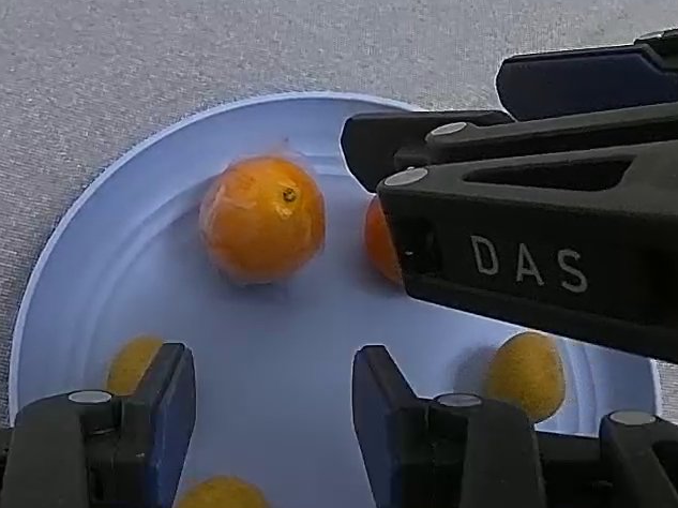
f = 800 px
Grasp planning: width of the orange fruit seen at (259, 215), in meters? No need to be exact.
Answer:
0.04
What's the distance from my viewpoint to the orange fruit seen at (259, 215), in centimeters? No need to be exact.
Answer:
23
